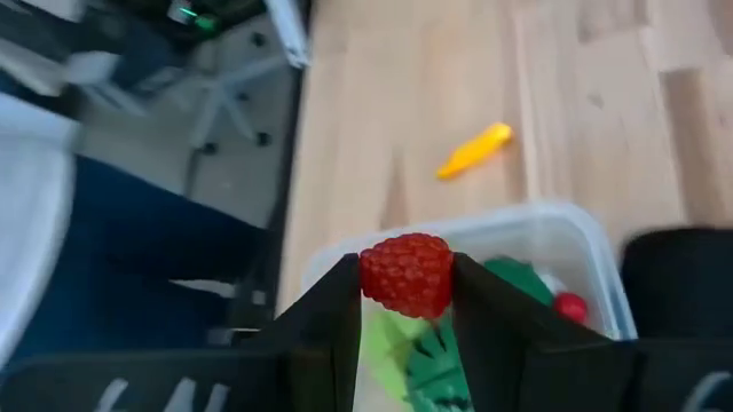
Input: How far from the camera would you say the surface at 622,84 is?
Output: That's 254 millimetres.
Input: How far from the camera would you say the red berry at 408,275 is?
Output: That's 98 millimetres.
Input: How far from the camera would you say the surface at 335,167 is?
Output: That's 365 millimetres.
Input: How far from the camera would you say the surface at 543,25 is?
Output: That's 296 millimetres.
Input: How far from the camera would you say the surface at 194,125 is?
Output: That's 2038 millimetres.
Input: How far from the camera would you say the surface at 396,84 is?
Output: That's 354 millimetres.
